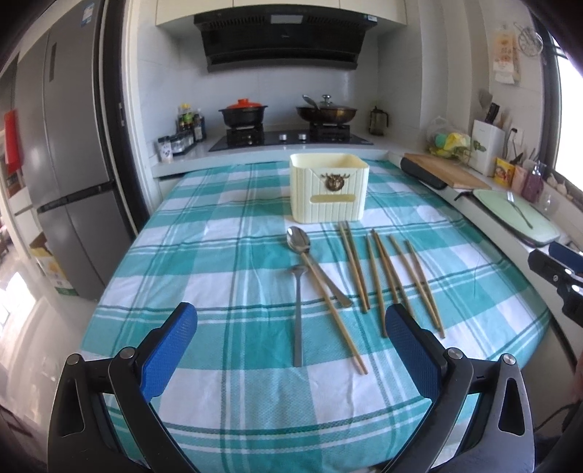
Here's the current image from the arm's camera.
is there a cream utensil box here
Reply YES or NO. YES.
Is a large steel spoon visible? Reply YES or NO. YES.
What's the z-distance of the smaller spoon at (x=298, y=313) from the camera in cm? Number only. 29.6
Is there a teal checked tablecloth in view? Reply YES or NO. YES.
